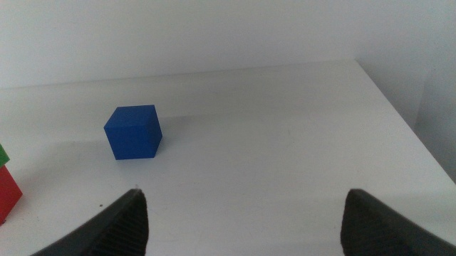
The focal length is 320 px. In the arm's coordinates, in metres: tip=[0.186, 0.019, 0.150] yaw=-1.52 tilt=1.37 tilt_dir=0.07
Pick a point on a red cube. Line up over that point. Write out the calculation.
Red cube: pixel (8, 192)
Where the gripper would land: below the picture
Gap right in the picture ≈ -0.259 m
Gap up in the picture ≈ 0.176 m
Picture right, in the arm's axes = (cos(yaw), sin(yaw)) = (cos(-1.52), sin(-1.52)) = (0.051, -0.999)
Picture up, in the arm's axes = (-sin(yaw), cos(yaw)) = (0.999, 0.051)
Move = gap right × picture right + gap up × picture up = -0.259 × (0.051, -0.999) + 0.176 × (0.999, 0.051) = (0.163, 0.268) m
Target = tip + move = (0.186, 0.019) + (0.163, 0.268) = (0.349, 0.287) m
Distance to move = √(0.163² + 0.268²) = 0.314 m
Lined up to begin with (within 0.02 m)? 0.314 ≥ 0.02, so no
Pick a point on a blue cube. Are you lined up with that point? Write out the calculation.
Blue cube: pixel (133, 133)
Where the gripper would land: below the picture
Gap right in the picture ≈ -0.133 m
Gap up in the picture ≈ 0.246 m
Picture right, in the arm's axes = (cos(yaw), sin(yaw)) = (cos(-1.52), sin(-1.52)) = (0.051, -0.999)
Picture up, in the arm's axes = (-sin(yaw), cos(yaw)) = (0.999, 0.051)
Move = gap right × picture right + gap up × picture up = -0.133 × (0.051, -0.999) + 0.246 × (0.999, 0.051) = (0.239, 0.145) m
Target = tip + move = (0.186, 0.019) + (0.239, 0.145) = (0.425, 0.164) m
Distance to move = √(0.239² + 0.145²) = 0.280 m
Lined up (within 0.02 m)? 0.280 ≥ 0.02, so no
